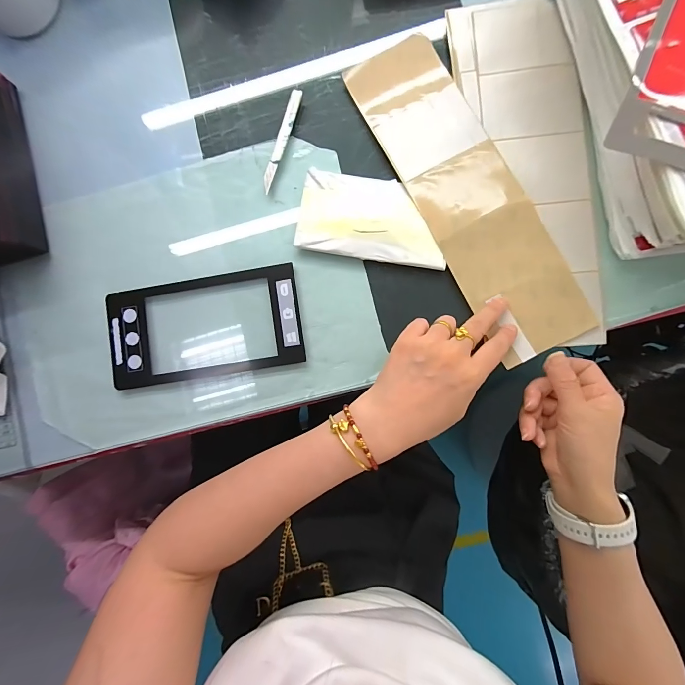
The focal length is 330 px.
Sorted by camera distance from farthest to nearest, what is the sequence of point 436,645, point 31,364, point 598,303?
point 31,364, point 598,303, point 436,645

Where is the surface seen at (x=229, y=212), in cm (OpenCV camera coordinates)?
(-12.0, -13.9, 35.6)

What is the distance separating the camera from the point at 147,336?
1.129 ft

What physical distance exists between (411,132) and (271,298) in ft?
0.712

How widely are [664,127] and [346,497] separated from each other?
0.475 m

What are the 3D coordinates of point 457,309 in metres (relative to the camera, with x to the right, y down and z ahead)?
(0.111, -0.032, 0.323)

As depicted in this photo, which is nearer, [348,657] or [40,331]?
[348,657]

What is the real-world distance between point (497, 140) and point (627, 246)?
0.508 ft

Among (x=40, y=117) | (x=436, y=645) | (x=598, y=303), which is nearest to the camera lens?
(x=436, y=645)

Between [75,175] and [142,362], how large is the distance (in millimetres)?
273

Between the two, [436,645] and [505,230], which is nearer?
[436,645]

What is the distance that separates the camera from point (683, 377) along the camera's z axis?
0.748 meters

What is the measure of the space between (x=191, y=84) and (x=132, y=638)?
49.9cm

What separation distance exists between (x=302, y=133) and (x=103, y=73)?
0.316 metres

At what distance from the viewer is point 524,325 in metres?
0.314

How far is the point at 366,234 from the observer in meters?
0.325

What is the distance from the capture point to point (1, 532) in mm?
743

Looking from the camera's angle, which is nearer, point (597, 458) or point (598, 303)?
point (597, 458)

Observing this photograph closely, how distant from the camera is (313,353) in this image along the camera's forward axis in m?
0.336

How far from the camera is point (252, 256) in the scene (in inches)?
13.58

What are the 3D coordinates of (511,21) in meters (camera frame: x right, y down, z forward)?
(0.169, -0.322, 0.335)

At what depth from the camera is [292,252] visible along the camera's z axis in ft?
1.104

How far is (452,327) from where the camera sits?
291 mm
